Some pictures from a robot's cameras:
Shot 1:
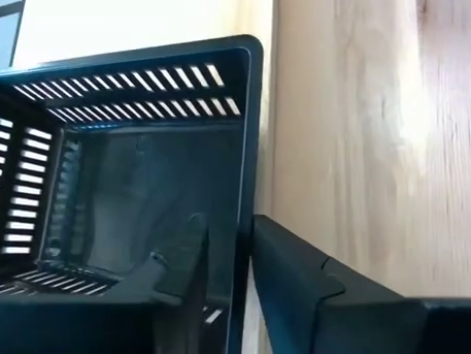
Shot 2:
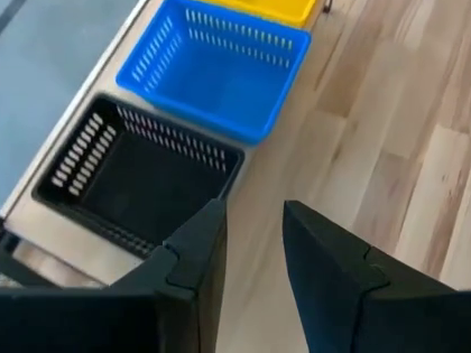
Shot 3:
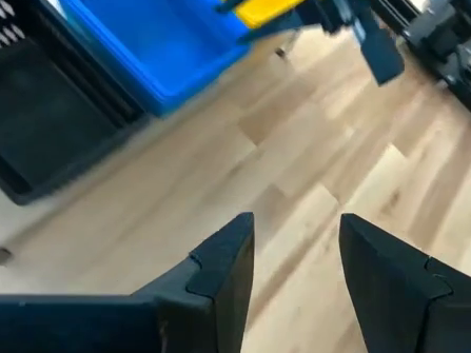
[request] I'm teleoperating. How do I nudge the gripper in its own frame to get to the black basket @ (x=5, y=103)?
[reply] left by 25.5 cm, up by 0.8 cm, forward by 21.4 cm
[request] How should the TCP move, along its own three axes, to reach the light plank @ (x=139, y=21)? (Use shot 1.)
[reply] left by 5.7 cm, up by 7.6 cm, forward by 16.4 cm
